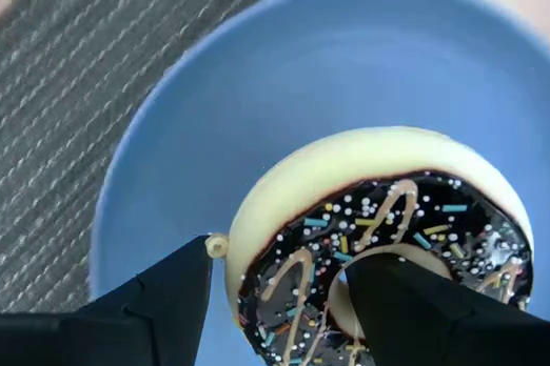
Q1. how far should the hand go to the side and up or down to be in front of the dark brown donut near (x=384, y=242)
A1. 24 mm right, 14 mm up

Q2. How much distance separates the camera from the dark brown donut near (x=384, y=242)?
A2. about 86 mm

